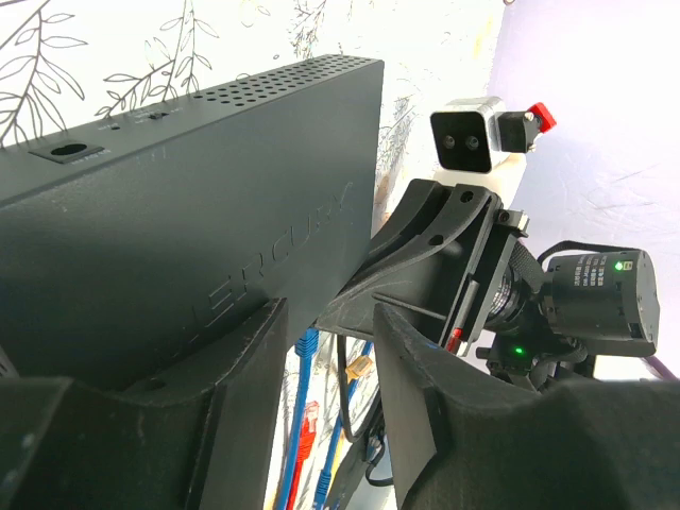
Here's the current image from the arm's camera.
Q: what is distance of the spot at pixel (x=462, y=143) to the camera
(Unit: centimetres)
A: 26 centimeters.
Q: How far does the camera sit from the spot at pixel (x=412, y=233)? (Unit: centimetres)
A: 25 centimeters.
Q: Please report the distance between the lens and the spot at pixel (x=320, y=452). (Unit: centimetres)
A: 35 centimeters.
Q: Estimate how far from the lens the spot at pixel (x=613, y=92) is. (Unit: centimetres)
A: 51 centimeters.
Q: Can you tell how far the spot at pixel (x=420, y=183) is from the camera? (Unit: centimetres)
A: 27 centimeters.
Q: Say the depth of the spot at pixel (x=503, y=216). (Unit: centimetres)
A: 24 centimeters.
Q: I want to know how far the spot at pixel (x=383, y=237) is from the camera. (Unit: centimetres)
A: 25 centimeters.
